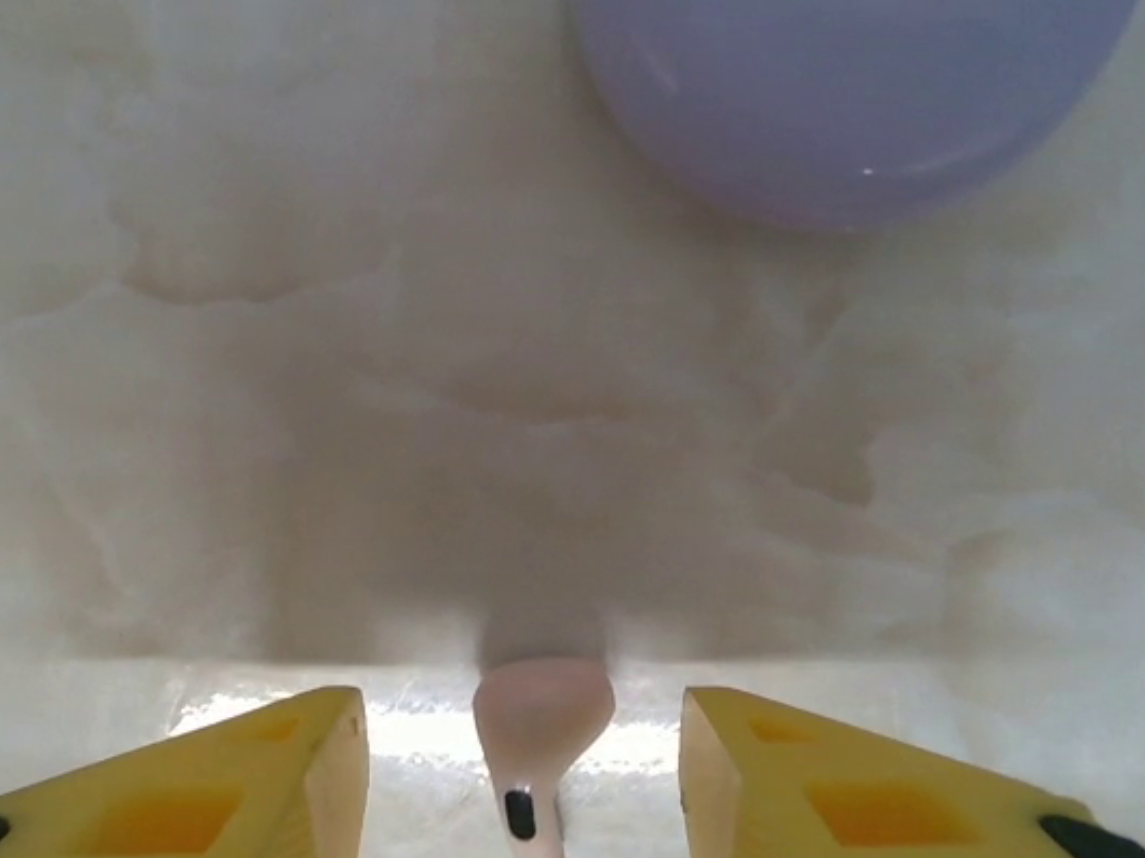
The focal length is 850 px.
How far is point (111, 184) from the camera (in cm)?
9.0
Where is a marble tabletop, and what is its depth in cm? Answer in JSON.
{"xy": [154, 312], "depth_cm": 9.4}
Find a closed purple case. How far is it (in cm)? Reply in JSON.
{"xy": [865, 31], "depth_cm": 6.9}
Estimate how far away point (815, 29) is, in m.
0.07
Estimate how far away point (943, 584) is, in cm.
10.2
